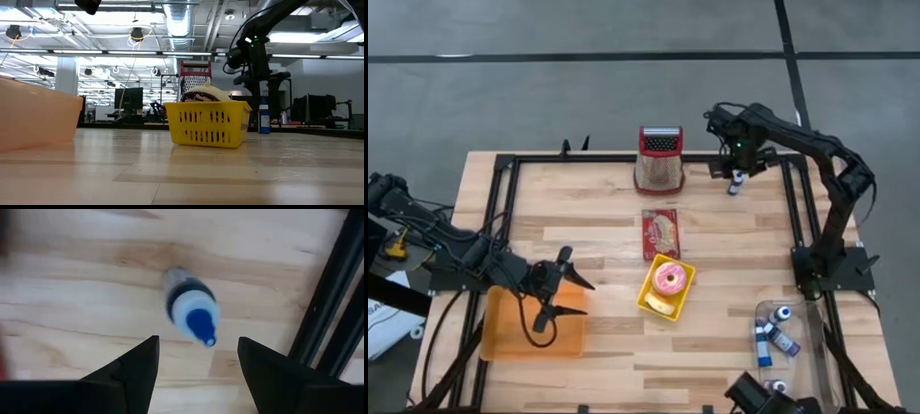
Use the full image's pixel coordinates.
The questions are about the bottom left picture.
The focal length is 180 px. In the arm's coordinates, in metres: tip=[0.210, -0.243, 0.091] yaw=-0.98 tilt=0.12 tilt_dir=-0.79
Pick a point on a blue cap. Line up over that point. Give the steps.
Blue cap: pixel (193, 313)
Going straight down, the gripper lands at: (180, 297)
Offset right in the picture ≈ -0.004 m
Offset up in the picture ≈ 0.017 m, ignoring height (the point only appears below the landing spot because of the viewpoint)
Picture right, in the arm's axes = (cos(yaw), sin(yaw)) = (cos(-0.98), sin(-0.98)) = (0.557, -0.830)
Picture up, in the arm's axes = (-sin(yaw), cos(yaw)) = (0.830, 0.557)
Move = offset right * picture right + offset up * picture up = -0.004 * (0.557, -0.830) + 0.017 * (0.830, 0.557) = (0.012, 0.013) m
Target = tip + move = (0.210, -0.243) + (0.012, 0.013) = (0.222, -0.230) m
Length of the move = sqrt(0.012^2 + 0.013^2) = 0.018 m
Already lined up (within 0.02 m)? 0.018 < 0.02, so yes
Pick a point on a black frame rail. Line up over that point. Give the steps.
Black frame rail: pixel (330, 294)
Going straight down, the gripper lands at: (180, 297)
Offset right in the picture ≈ 0.178 m
Offset up in the picture ≈ 0.002 m
Picture right, in the arm's axes = (cos(yaw), sin(yaw)) = (cos(-0.98), sin(-0.98)) = (0.557, -0.830)
Picture up, in the arm's axes = (-sin(yaw), cos(yaw)) = (0.830, 0.557)
Move = offset right * picture right + offset up * picture up = 0.178 * (0.557, -0.830) + 0.002 * (0.830, 0.557) = (0.101, -0.147) m
Target = tip + move = (0.210, -0.243) + (0.101, -0.147) = (0.311, -0.390) m
Length of the move = sqrt(0.101^2 + (-0.147)^2) = 0.178 m
Already lined up (within 0.02 m)? 0.178 >= 0.02, so no
